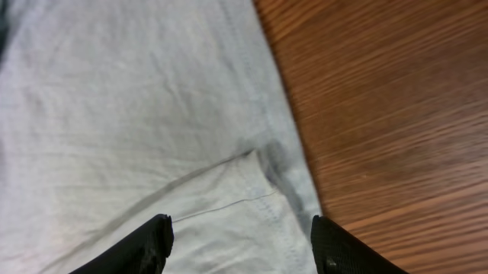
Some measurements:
Q: In the direction the gripper is pointing, how far off is the cloth at pixel (142, 98)? Round it.
A: around 0.10 m
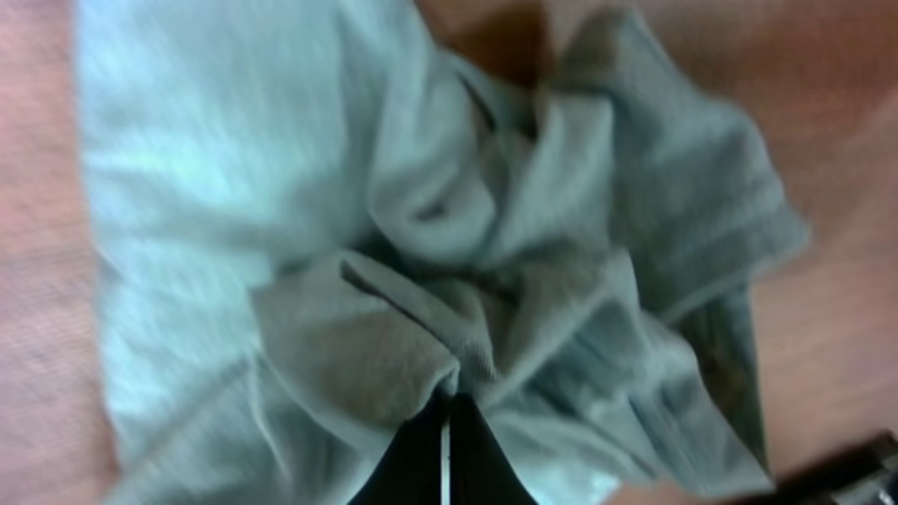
Q: In the direction the gripper is pointing, how far off is the cloth at pixel (394, 229)? Round it.
A: around 0.04 m
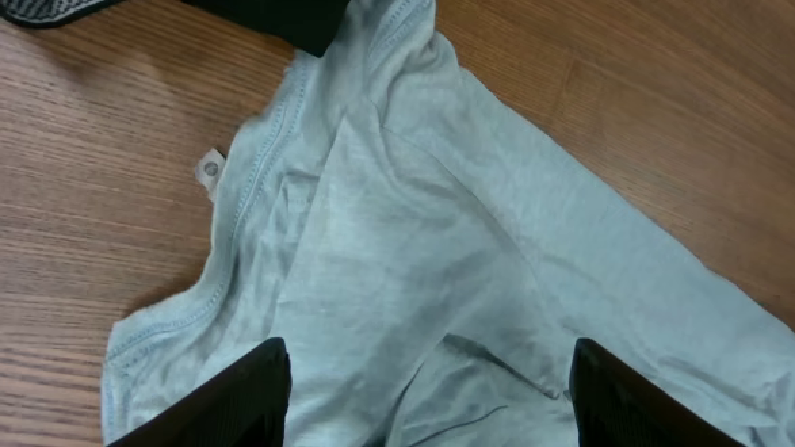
Q: In the direction the gripper is pointing, how far off is the small white label at pixel (209, 168)? Round it.
A: around 0.11 m
